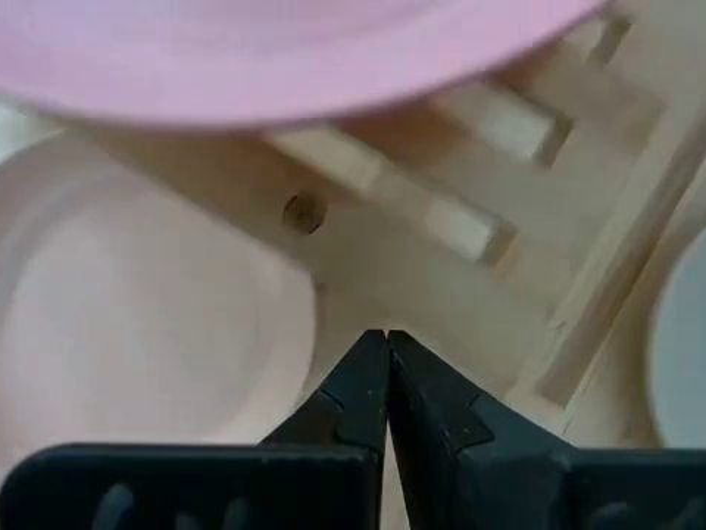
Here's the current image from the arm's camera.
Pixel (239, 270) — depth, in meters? 0.266 metres
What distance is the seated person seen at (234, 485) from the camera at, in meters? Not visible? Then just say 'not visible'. not visible
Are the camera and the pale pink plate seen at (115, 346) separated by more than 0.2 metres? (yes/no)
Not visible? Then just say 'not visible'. Yes
